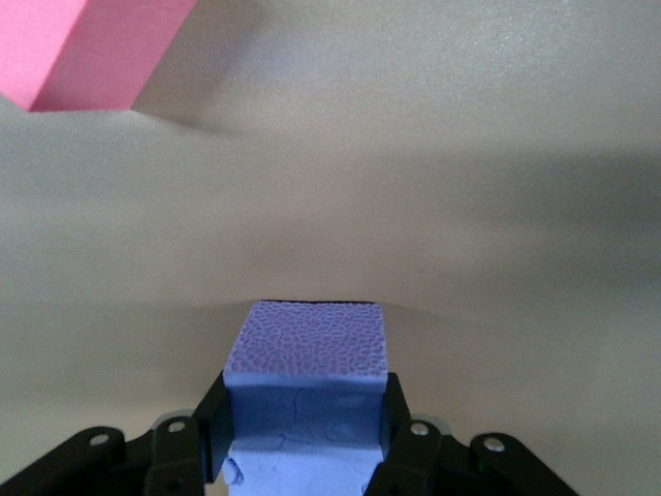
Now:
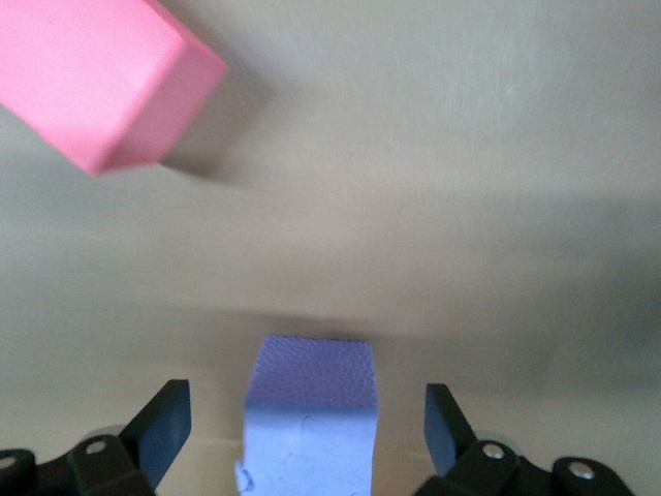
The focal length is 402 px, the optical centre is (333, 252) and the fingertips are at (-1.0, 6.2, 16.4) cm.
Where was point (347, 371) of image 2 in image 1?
[350, 336]
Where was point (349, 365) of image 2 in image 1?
[353, 329]
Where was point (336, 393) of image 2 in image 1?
[335, 361]
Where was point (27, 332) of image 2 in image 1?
out of view
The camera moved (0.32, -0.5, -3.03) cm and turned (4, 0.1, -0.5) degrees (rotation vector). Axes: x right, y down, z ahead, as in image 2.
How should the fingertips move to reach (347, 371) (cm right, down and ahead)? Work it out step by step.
Match in image 1: (350, 336)
Lens distortion: small
Corrected for the turn = (350, 336) rotated by (-4, -0.1, 0.5) degrees = (349, 366)
Disparity in y = 366 - 371 = -5 px, too small to triangulate
Depth: about 19.5 cm
Right of the camera = (x - centre x) * depth / focal length = (347 - 333) * 19.5 / 402 = 0.7 cm
Down from the camera = (y - centre y) * depth / focal length = (371 - 252) * 19.5 / 402 = 5.8 cm
Offset = (right, down, depth) - fingertips = (0.7, 5.8, 19.5) - (-1.0, 6.2, 16.4) = (1.7, -0.4, 3.1) cm
Would the fingertips close on that exact spot? no
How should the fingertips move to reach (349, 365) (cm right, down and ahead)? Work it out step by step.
Match in image 1: (353, 329)
Lens distortion: small
Corrected for the turn = (353, 329) rotated by (-4, -0.1, 0.5) degrees = (352, 359)
Disparity in y = 359 - 365 = -6 px, too small to triangulate
Depth: about 20.1 cm
Right of the camera = (x - centre x) * depth / focal length = (349 - 333) * 20.1 / 402 = 0.8 cm
Down from the camera = (y - centre y) * depth / focal length = (365 - 252) * 20.1 / 402 = 5.7 cm
Offset = (right, down, depth) - fingertips = (0.8, 5.7, 20.1) - (-1.0, 6.2, 16.4) = (1.8, -0.5, 3.7) cm
Would the fingertips close on that exact spot? no
